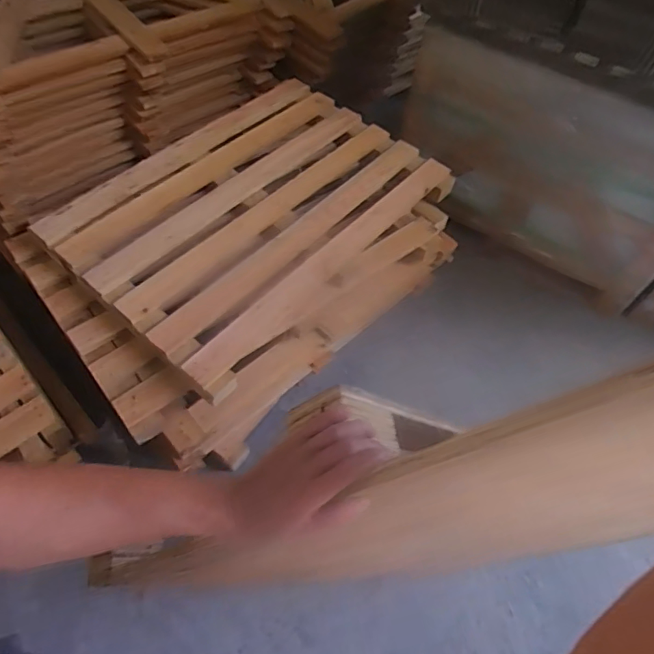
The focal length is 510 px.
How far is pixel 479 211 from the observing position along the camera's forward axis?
6.485ft

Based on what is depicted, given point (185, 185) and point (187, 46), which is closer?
point (185, 185)

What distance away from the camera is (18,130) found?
5.343 ft

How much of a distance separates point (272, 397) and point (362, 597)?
59.5cm

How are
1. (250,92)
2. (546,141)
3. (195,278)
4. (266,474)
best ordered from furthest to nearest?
(250,92) > (546,141) > (195,278) > (266,474)

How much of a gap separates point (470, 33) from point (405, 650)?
1779 millimetres

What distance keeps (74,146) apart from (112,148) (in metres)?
0.13

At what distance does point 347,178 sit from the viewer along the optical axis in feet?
5.31

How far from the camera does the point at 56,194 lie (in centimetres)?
174.5

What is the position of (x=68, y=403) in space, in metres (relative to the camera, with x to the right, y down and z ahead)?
(-0.830, 0.247, 1.633)

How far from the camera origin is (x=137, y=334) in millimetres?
1320

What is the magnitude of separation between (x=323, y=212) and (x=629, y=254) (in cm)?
108.4

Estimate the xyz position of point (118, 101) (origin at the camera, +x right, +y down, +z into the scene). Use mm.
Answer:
(-718, -777, 1752)

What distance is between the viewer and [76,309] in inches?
54.49

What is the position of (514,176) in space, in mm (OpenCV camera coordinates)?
(676, -542, 1835)

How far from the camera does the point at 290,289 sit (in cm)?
135.7

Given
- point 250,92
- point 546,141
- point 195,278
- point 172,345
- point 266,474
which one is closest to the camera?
point 266,474

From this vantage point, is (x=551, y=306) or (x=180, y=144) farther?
(x=551, y=306)

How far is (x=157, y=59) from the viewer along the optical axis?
170.5cm

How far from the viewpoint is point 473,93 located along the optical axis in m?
1.72

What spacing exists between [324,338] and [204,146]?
74.2 centimetres

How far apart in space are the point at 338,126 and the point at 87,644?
1.67 metres
